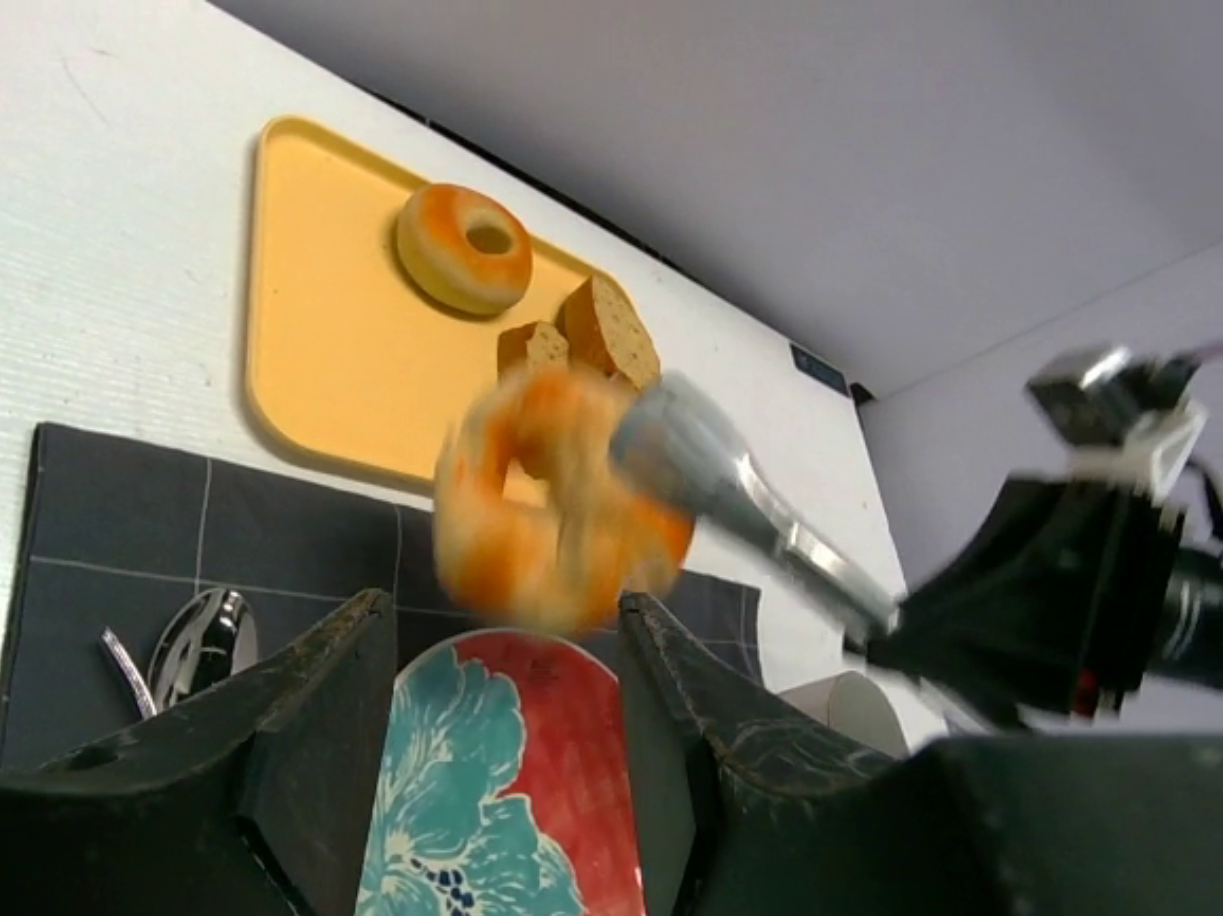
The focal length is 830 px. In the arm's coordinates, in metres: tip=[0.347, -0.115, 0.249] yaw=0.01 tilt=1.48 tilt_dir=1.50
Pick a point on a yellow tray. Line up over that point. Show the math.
Yellow tray: at (364, 371)
Where the gripper would land: (102, 816)
Offset right in the picture: about 0.070 m
Offset up in the picture: about 0.244 m
Picture right, in the arm's axes = (cos(yaw), sin(yaw)) = (cos(0.01), sin(0.01)) = (1.000, 0.010)
Picture up, in the arm's axes = (-sin(yaw), cos(yaw)) = (-0.010, 1.000)
Move = offset right * picture right + offset up * picture up = 0.070 * (1.000, 0.010) + 0.244 * (-0.010, 1.000) = (0.068, 0.245) m
New position = tip + move = (0.347, -0.115) + (0.068, 0.245) = (0.415, 0.130) m
Distance to move = sqrt(0.068^2 + 0.245^2) = 0.254 m
Lined up before moving (within 0.02 m)? 0.254 >= 0.02, so no
